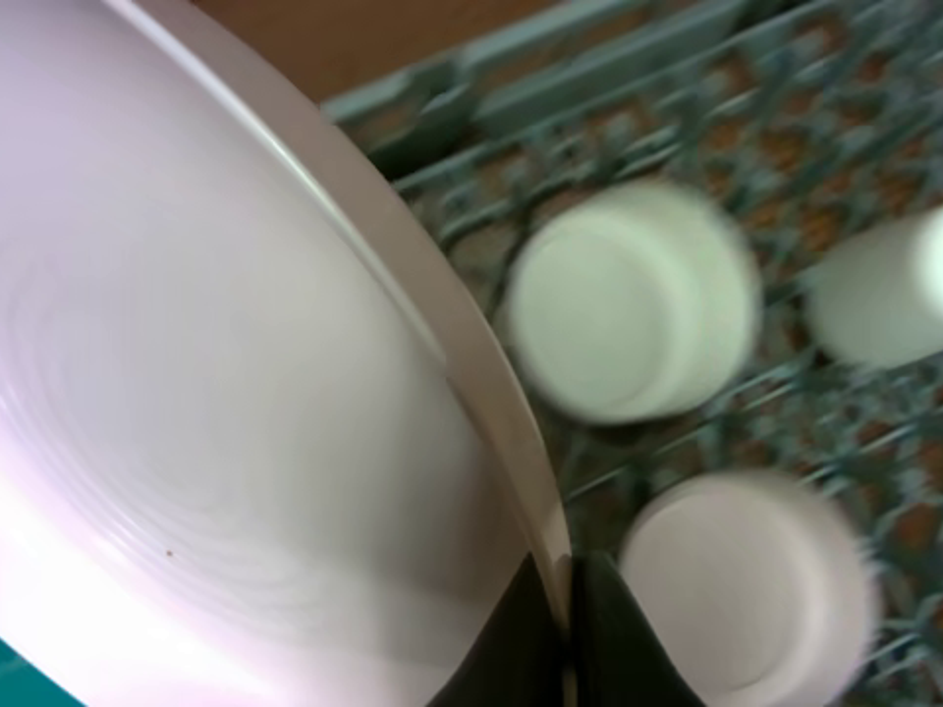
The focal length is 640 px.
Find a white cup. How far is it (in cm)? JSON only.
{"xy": [635, 281], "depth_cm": 27.4}
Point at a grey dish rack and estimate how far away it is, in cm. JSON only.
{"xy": [849, 110], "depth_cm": 39.9}
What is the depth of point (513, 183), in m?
0.387
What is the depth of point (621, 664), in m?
0.061
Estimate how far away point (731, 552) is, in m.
0.277
